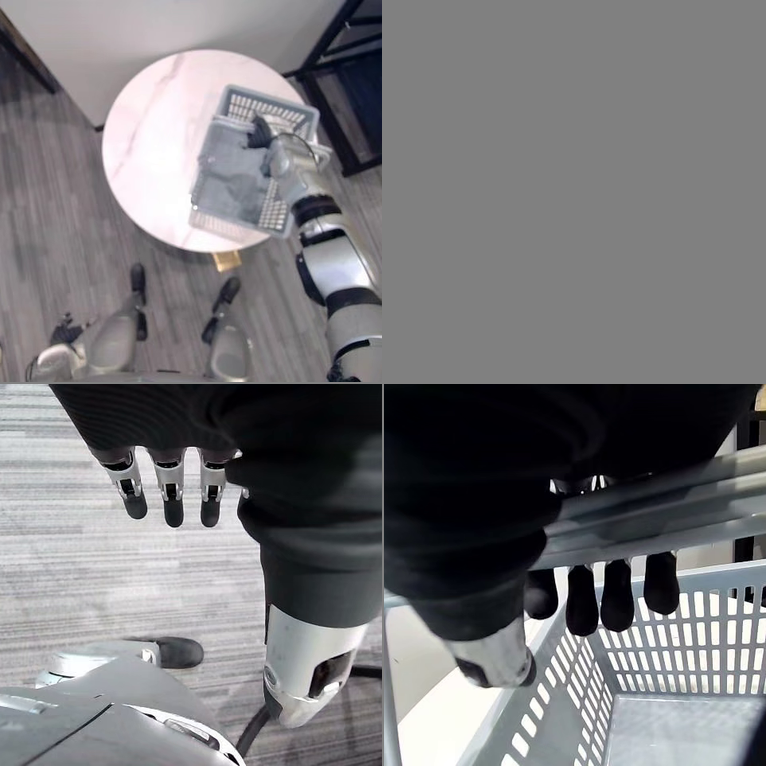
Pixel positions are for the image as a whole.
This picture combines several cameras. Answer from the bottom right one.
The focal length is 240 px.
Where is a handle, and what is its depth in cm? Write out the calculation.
Location: (685, 488)
Opposite edges: (678, 474), (692, 545)
Size in the image = √((692 − 678)² + (545 − 474)²) = 72 px
Actual size ≈ 2.6 cm
Depth = focal length × actual size ÷ size in the image = 240 × 2.6 ÷ 72 = 8.7 cm
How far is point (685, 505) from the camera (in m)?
0.083
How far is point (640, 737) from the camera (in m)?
0.307
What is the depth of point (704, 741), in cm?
28.2
